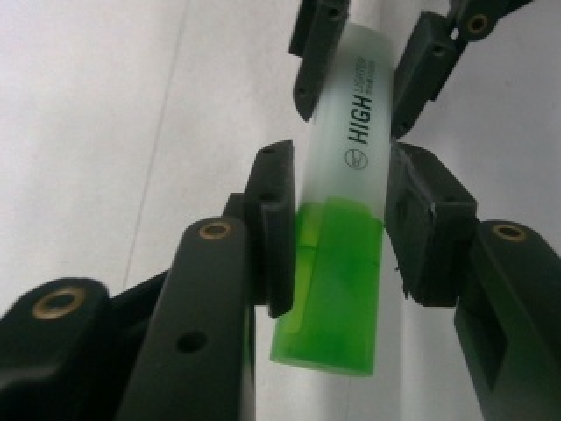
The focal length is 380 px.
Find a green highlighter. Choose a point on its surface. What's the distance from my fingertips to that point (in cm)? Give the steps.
Where the fingertips would meet: pixel (332, 193), depth: about 10.8 cm
Green highlighter: pixel (325, 335), depth: about 8.8 cm
Ahead = object depth - fingertip depth = 8.8 - 10.8 = -2.0 cm
Right of the fingertips: about -0.2 cm
Down from the fingertips: about 3.4 cm
Straight-line distance = sqrt(ahead^2 + right^2 + down^2) = sqrt((-2.0)^2 + (-0.2)^2 + 3.4^2) = 3.9 cm
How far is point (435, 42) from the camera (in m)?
0.111
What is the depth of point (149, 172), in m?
0.162
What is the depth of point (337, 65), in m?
0.114
